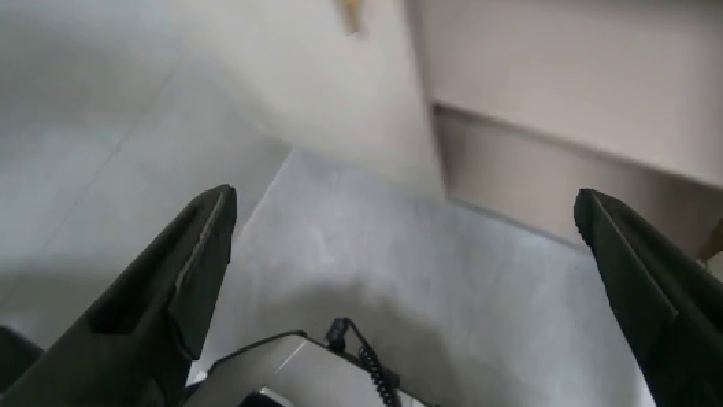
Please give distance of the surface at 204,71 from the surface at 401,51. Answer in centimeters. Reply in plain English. The estimated distance from the surface at 401,51 to the surface at 204,71 is 43.3 cm.
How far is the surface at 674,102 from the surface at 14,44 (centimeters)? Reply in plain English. The surface at 14,44 lies at a distance from the surface at 674,102 of about 75.6 cm.
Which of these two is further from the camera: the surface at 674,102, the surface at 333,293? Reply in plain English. Of the pair the surface at 674,102 and the surface at 333,293, the one farther out is the surface at 333,293.
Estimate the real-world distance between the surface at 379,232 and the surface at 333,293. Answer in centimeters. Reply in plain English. Measured in 3D, the distance from the surface at 379,232 to the surface at 333,293 is 16.6 cm.
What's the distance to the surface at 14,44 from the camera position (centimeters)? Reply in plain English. The distance from the camera to the surface at 14,44 is 52.5 cm.
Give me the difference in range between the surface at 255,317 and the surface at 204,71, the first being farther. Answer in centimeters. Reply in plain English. The additional distance from the camera to the surface at 255,317, beyond the surface at 204,71, is 26.7 cm.
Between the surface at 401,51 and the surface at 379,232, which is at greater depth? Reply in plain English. In terms of distance to the camera, between the surface at 401,51 and the surface at 379,232 the larger belongs to the surface at 379,232.
